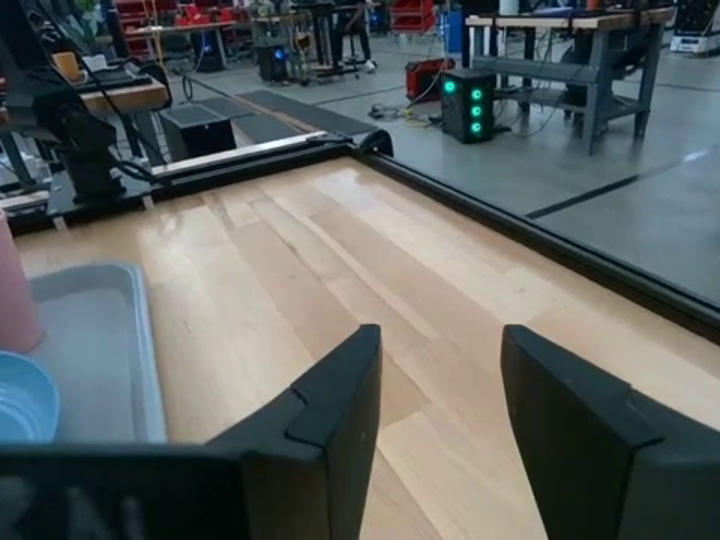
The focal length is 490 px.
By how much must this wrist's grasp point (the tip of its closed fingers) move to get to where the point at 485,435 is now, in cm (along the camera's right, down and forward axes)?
(5.7, 8.2, 17.5)

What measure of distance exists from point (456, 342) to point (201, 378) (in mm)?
190

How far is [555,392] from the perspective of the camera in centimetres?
7.5

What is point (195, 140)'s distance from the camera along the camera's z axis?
2695mm

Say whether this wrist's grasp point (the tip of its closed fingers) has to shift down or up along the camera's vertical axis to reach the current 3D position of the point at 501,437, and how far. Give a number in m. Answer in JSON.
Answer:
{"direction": "down", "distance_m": 0.082}

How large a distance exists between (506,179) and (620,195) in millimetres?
676

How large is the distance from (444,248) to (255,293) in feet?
0.64

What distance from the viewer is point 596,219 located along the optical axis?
2.35 meters

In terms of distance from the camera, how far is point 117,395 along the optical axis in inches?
13.79

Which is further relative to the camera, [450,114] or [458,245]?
[450,114]

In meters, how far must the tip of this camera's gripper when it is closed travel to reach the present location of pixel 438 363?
0.24

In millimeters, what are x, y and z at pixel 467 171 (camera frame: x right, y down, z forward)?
(713, -650, 3132)

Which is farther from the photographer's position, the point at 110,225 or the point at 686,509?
the point at 110,225

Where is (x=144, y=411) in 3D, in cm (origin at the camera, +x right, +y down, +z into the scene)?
(-13.2, 8.8, 30.6)

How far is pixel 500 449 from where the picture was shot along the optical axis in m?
0.27

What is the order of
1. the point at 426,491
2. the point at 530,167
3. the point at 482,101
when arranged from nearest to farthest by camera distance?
the point at 426,491
the point at 530,167
the point at 482,101

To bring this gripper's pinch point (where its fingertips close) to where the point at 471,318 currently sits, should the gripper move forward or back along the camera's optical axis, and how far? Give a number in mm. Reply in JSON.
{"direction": "forward", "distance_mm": 278}

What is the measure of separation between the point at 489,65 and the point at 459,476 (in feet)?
13.24

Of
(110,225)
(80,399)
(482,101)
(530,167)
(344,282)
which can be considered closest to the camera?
(80,399)

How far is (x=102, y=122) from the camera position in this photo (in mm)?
642

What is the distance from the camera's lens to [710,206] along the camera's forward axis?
93.13 inches

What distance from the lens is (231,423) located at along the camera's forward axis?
0.32m

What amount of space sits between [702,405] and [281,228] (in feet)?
1.47

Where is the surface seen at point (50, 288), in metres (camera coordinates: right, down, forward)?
(-0.298, 0.018, 0.483)

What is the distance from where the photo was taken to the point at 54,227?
0.66 metres

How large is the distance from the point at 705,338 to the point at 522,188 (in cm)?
260.9

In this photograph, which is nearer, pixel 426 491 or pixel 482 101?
pixel 426 491
